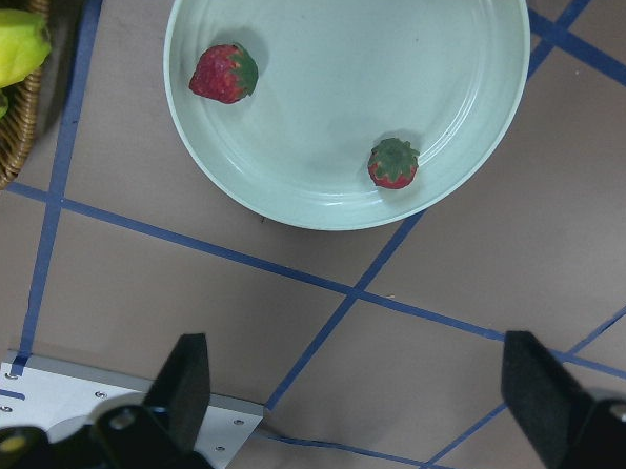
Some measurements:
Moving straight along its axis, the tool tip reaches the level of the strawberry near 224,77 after 11.4 cm.
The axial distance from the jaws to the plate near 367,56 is 14.3 cm.
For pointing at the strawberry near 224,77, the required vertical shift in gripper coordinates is up.
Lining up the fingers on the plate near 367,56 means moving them 1.3 cm right and 10.5 cm up.
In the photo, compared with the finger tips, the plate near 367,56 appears higher.
